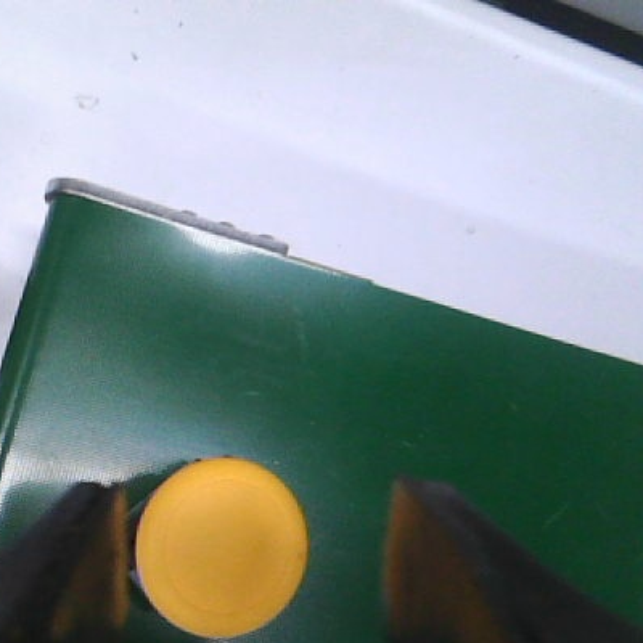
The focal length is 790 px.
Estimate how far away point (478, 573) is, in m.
0.09
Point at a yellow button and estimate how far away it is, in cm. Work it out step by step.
Position in the image: (221, 531)
Endpoints: (221, 458), (221, 637)
Apparent size = 637 - 458 = 179 px
Real size: about 4.0 cm
Distance = focal length * real size / apparent size = 790 * 4.0 / 179 = 17.7 cm
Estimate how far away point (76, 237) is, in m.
0.25
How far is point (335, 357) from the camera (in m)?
0.26
